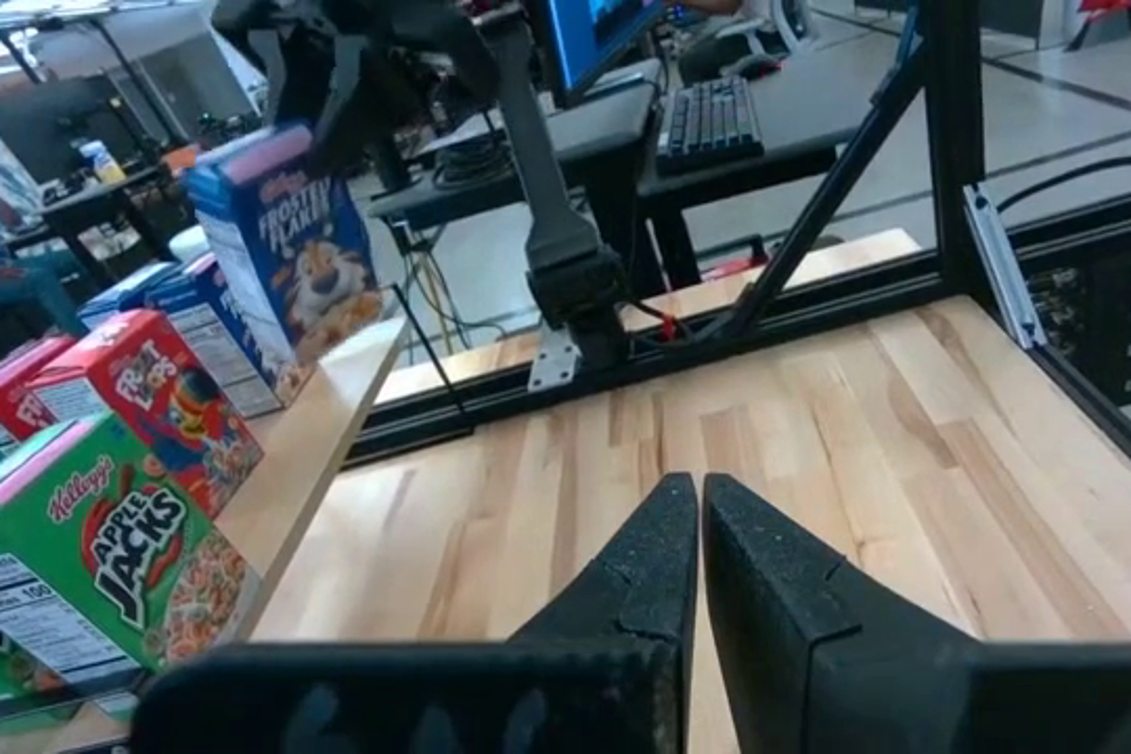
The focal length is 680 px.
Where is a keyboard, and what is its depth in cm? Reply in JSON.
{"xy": [706, 132], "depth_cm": 105.6}
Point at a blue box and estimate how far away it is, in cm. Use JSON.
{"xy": [279, 218], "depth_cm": 35.5}
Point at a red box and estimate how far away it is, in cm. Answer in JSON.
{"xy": [130, 373], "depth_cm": 39.8}
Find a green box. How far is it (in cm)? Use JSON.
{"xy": [107, 577], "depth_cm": 27.9}
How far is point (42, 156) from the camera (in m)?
3.427
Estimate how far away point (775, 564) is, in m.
0.073
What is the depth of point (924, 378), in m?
0.569
